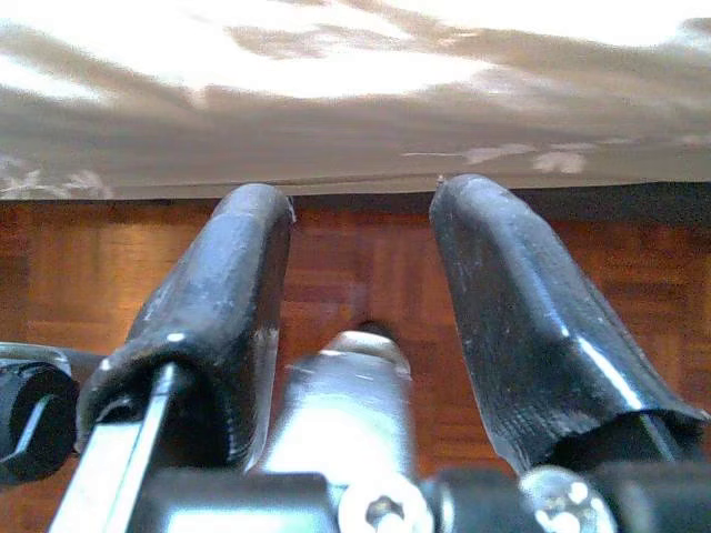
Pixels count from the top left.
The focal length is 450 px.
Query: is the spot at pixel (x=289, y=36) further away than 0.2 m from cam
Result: yes
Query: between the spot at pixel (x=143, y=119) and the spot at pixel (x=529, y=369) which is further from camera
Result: the spot at pixel (x=143, y=119)
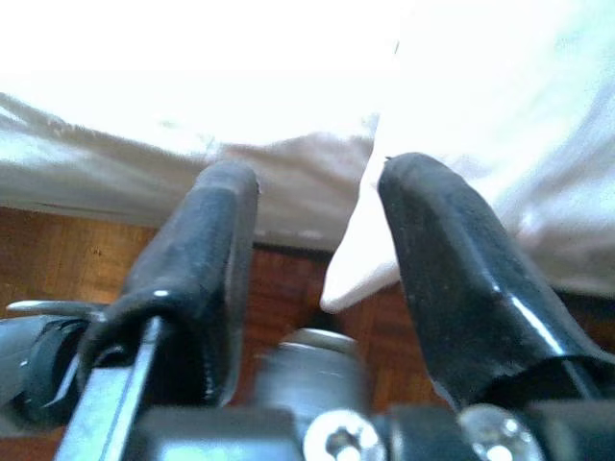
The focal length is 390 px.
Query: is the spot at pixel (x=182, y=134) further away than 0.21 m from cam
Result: yes
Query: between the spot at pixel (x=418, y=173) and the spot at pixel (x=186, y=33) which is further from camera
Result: the spot at pixel (x=186, y=33)
